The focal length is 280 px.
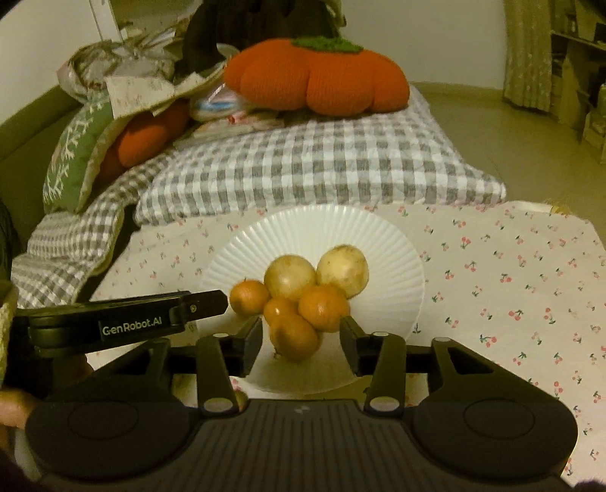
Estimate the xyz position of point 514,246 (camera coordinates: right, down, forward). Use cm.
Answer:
(26.1, -1.3, 27.2)

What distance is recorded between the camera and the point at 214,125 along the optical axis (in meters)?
0.554

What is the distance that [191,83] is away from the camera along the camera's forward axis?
0.649 meters

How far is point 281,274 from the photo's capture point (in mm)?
264

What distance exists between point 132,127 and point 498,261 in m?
0.737

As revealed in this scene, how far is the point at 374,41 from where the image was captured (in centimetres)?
160.4

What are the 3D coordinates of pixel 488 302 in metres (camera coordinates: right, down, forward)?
(0.191, 0.046, 0.240)

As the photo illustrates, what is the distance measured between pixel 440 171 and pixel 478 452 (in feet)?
1.220

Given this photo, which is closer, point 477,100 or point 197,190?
point 197,190

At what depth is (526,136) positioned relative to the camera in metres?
1.155

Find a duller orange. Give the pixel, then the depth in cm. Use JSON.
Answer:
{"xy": [294, 337], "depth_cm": 21.0}

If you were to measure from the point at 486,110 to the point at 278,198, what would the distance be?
1.924m

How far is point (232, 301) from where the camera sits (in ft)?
0.835

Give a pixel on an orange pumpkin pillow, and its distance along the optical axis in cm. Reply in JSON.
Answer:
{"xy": [318, 80], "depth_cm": 39.0}

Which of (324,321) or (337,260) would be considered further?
(337,260)

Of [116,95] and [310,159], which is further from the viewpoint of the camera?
[116,95]

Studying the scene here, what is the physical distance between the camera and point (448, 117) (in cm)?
143.2

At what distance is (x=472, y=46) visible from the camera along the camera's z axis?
1352mm

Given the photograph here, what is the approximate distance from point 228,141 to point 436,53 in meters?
2.023

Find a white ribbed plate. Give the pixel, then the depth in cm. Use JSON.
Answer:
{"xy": [322, 227], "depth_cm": 31.5}
